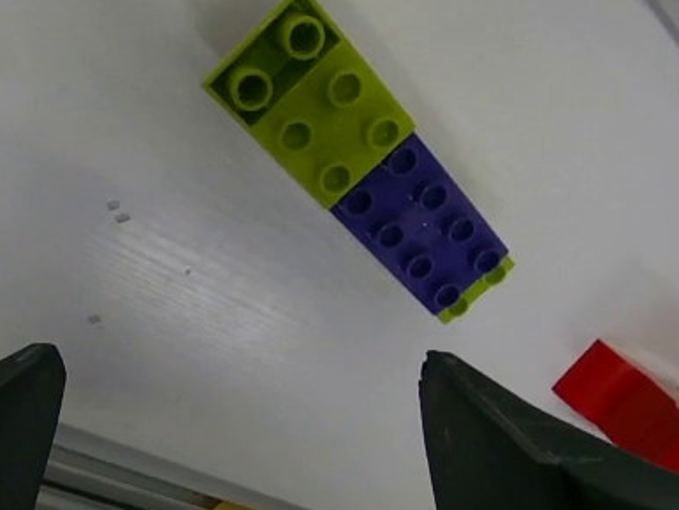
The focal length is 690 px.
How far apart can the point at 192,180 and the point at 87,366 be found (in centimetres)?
7.8

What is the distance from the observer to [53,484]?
0.255 metres

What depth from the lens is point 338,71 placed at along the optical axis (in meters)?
0.161

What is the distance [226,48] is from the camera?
0.651 ft

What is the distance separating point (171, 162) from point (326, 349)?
0.099 metres

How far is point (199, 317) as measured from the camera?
0.788 ft

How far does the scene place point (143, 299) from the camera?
0.749 feet

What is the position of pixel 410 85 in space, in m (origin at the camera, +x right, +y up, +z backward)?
(0.022, 0.054, -0.225)

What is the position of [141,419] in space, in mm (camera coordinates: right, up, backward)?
(-75, -62, -253)

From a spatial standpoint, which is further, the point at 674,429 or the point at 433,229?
the point at 674,429

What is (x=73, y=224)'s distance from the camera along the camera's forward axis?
0.678ft

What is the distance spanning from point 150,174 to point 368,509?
202 millimetres

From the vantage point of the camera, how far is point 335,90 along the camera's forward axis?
166mm

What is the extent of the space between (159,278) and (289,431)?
95 mm

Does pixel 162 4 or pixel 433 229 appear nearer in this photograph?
pixel 162 4

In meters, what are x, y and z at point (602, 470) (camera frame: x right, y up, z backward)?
(0.031, -0.026, -0.085)

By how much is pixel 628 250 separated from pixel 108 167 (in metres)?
0.212

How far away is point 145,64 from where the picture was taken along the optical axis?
0.192 m

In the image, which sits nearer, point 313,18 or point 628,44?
point 313,18

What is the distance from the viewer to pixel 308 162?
172 mm

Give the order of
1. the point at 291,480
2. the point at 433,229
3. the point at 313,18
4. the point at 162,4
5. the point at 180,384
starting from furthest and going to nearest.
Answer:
the point at 291,480
the point at 180,384
the point at 433,229
the point at 162,4
the point at 313,18

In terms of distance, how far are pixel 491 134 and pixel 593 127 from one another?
0.041m

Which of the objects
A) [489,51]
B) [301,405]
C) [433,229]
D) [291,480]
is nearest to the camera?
[433,229]
